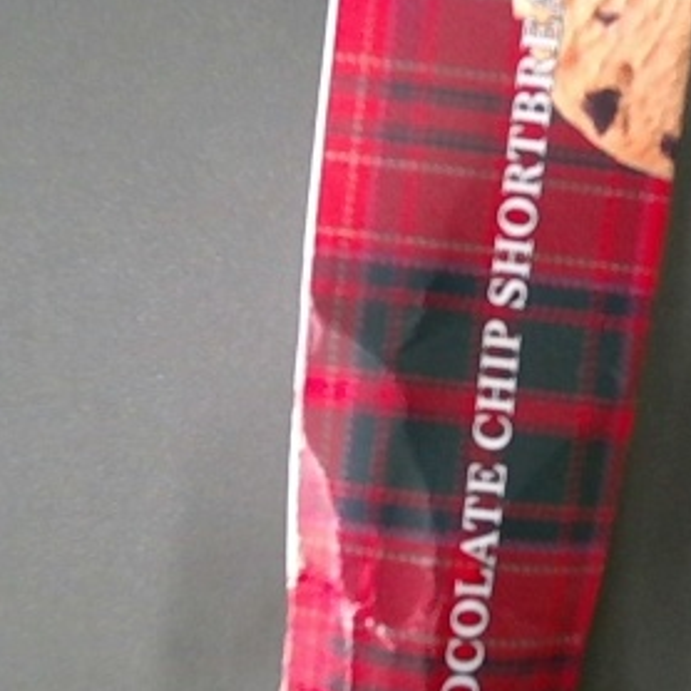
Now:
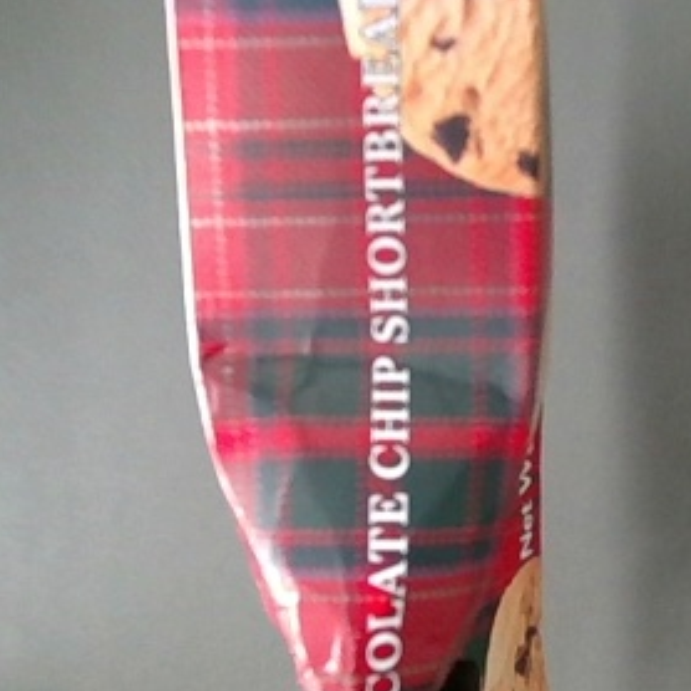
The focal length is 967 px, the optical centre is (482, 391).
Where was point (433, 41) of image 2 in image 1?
moved
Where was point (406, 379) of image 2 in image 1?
moved
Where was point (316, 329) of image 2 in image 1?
moved
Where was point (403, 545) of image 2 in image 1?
moved
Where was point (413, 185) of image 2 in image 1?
moved
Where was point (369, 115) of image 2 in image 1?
moved
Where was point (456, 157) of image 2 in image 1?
moved
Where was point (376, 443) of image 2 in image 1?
moved
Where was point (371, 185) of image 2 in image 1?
moved
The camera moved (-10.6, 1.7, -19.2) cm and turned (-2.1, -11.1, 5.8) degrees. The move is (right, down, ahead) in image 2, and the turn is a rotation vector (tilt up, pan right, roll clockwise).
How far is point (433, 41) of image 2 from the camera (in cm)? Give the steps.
Match in image 1: it moved, so can't triangulate
Depth by eye ≈ 10.3 cm
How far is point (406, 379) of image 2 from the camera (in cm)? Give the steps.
Match in image 1: it moved, so can't triangulate
Depth by eye ≈ 10.9 cm
